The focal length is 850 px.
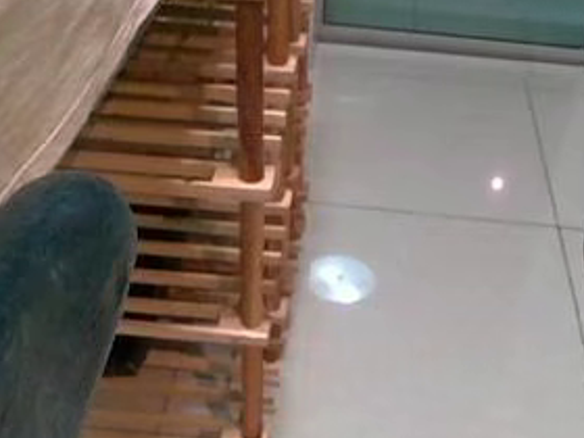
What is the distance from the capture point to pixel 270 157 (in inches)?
29.98

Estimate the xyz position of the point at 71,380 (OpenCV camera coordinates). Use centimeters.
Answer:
(-2.2, 1.6, 8.5)

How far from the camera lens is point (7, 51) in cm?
34.8

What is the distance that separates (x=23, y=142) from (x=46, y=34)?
51 millimetres

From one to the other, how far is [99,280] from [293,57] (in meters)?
0.784

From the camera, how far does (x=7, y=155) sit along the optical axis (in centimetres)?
36.2

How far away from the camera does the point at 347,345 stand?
106.6 cm

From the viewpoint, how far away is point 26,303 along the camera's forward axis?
7.5 centimetres

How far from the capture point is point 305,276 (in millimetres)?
1155

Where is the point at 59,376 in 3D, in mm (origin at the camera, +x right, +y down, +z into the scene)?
(-22, 15, 81)

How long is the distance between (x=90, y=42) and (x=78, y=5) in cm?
2.5

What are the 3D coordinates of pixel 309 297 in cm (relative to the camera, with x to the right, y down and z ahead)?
(2.4, 10.1, 112.5)

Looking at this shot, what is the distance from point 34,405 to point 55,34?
1.124 feet

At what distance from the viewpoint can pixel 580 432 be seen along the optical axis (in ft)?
3.224

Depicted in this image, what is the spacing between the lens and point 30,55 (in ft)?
1.212

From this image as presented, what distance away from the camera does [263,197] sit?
2.342ft
